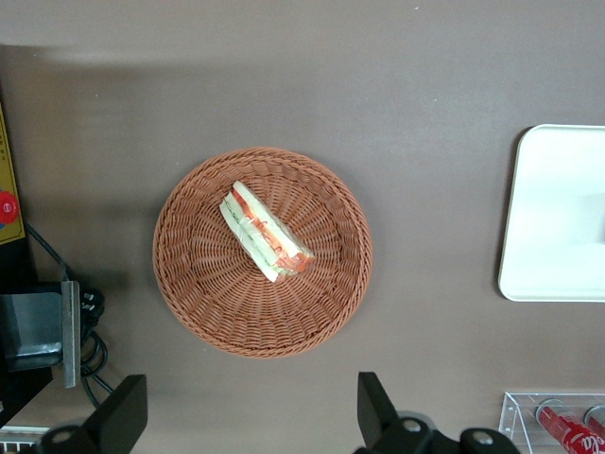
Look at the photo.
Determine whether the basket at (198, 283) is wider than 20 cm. yes
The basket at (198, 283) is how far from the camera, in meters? 0.54 m
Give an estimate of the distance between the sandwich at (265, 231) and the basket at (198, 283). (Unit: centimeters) 17 cm
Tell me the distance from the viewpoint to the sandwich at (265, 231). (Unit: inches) 17 in
